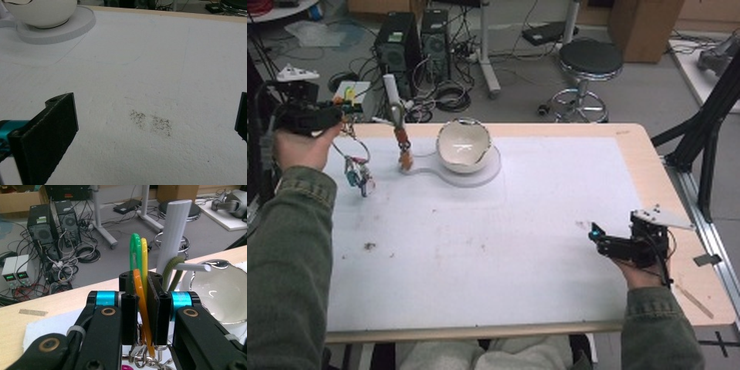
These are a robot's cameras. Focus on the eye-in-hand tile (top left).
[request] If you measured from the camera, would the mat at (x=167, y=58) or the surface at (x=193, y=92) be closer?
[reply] the surface at (x=193, y=92)
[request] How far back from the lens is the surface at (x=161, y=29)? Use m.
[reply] 0.335 metres
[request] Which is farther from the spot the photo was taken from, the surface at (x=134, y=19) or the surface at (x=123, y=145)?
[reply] the surface at (x=134, y=19)
